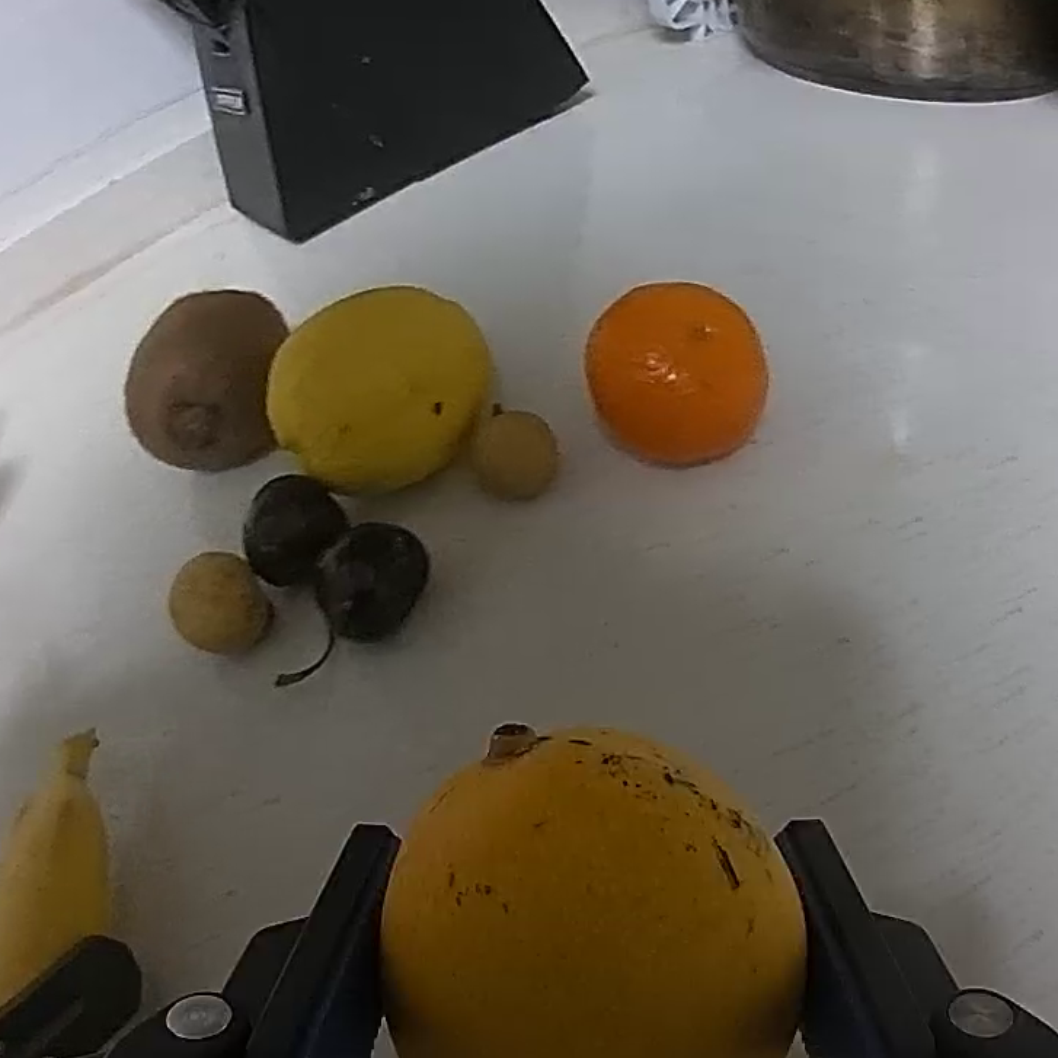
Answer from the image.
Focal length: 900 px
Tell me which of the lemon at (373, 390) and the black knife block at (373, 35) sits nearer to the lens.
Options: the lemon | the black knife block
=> the lemon
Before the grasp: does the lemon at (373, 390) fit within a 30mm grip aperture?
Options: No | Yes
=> No
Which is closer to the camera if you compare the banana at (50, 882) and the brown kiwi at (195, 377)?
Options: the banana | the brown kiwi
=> the banana
